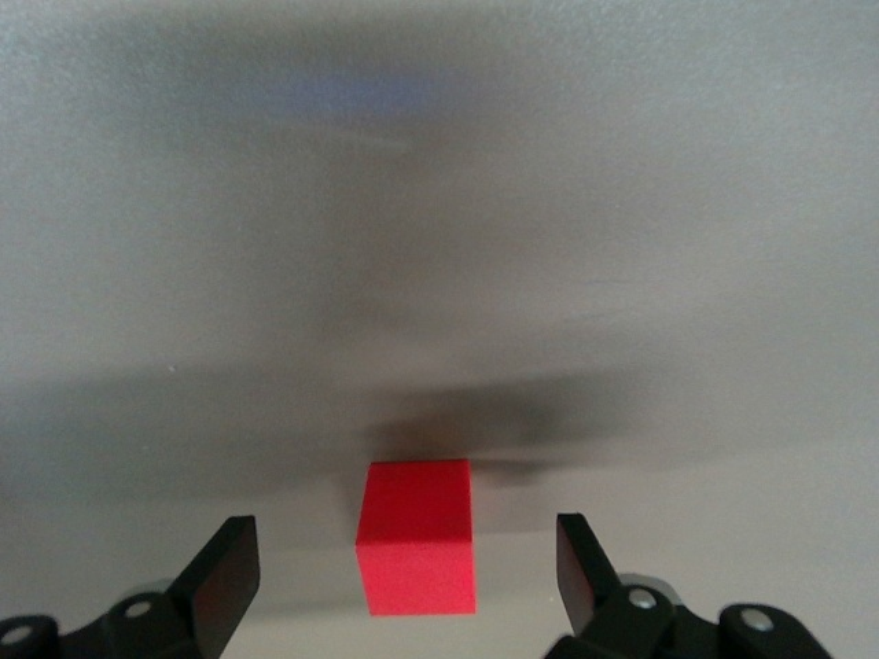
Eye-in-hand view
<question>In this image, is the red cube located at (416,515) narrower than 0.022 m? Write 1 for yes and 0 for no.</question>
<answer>0</answer>
